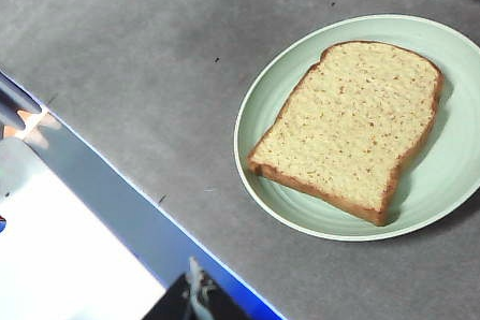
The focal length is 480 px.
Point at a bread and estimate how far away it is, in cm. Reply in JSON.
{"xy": [357, 117], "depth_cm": 37.6}
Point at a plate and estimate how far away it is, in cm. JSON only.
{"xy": [460, 155], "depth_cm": 35.0}
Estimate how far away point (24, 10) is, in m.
0.66
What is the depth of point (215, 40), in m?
0.50
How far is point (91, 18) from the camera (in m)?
0.59
